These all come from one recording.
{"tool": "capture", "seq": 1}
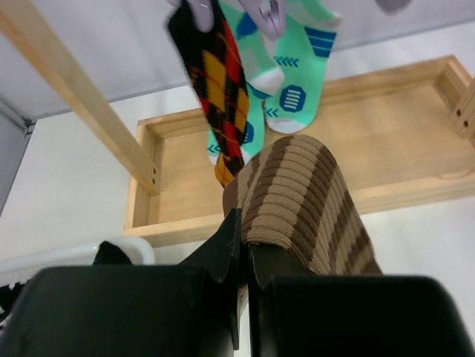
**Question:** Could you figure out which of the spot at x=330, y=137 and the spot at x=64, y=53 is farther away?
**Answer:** The spot at x=330, y=137

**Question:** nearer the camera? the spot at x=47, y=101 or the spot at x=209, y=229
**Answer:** The spot at x=209, y=229

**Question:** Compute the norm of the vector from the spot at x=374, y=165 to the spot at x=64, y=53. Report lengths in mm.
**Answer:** 443 millimetres

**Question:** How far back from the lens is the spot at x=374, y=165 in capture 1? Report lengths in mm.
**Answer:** 457 millimetres

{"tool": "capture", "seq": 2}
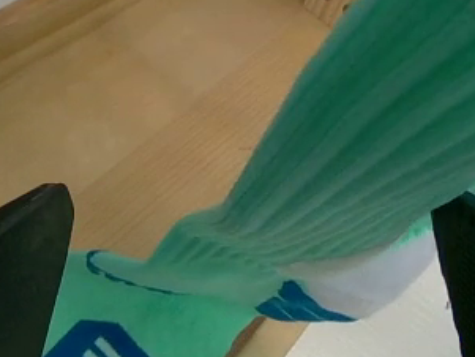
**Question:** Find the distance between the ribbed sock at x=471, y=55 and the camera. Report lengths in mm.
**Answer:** 89 millimetres

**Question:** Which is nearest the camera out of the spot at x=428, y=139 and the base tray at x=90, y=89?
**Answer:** The spot at x=428, y=139

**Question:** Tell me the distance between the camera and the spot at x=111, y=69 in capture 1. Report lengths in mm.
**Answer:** 637 millimetres

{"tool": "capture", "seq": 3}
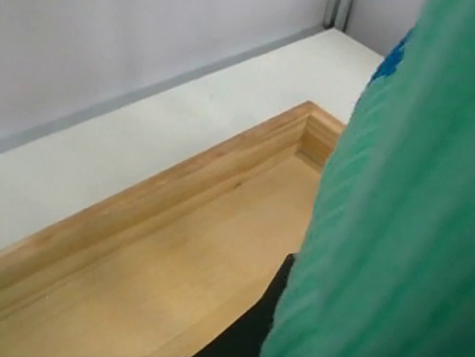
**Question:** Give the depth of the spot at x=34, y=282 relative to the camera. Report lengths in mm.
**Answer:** 391 millimetres

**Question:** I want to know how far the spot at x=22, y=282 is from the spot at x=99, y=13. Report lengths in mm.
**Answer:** 270 millimetres

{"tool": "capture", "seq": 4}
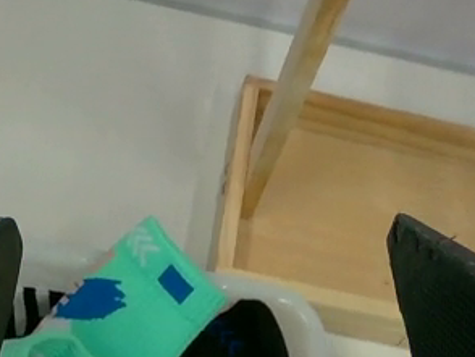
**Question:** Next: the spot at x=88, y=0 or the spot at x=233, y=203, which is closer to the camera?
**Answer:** The spot at x=233, y=203

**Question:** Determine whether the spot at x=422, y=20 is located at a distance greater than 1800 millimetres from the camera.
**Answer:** Nope

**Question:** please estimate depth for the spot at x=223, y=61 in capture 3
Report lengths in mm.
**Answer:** 677 millimetres

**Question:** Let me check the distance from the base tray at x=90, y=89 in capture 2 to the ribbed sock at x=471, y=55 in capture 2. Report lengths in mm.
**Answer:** 320 millimetres

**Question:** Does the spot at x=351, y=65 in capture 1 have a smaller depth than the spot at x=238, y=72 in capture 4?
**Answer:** Yep

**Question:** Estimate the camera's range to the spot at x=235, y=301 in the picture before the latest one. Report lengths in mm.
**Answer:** 413 millimetres

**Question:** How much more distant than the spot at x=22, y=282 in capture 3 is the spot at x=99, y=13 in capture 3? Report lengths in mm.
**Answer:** 154 millimetres

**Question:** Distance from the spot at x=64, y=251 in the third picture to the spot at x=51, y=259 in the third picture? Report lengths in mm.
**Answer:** 10 millimetres

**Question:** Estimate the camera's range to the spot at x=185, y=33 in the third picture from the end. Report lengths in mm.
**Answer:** 423 millimetres

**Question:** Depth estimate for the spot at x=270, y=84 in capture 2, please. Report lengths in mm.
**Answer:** 417 millimetres

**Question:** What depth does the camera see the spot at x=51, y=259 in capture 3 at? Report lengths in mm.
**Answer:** 389 millimetres

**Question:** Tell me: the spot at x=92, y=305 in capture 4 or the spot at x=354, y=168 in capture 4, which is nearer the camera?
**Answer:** The spot at x=92, y=305 in capture 4

